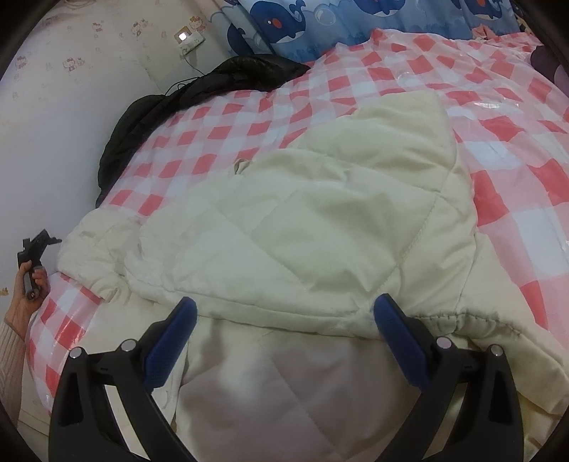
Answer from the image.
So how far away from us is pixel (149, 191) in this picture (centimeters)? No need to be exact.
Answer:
Approximately 44 centimeters.
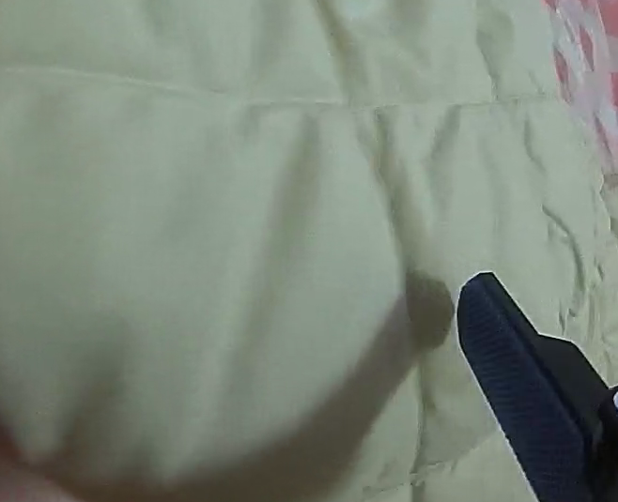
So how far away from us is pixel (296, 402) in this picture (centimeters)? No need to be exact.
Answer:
Approximately 10 centimeters.
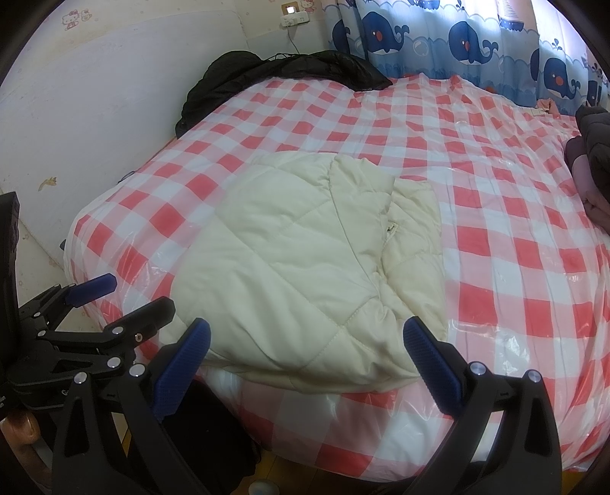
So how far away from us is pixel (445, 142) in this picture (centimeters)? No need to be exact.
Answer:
Approximately 49 centimeters.
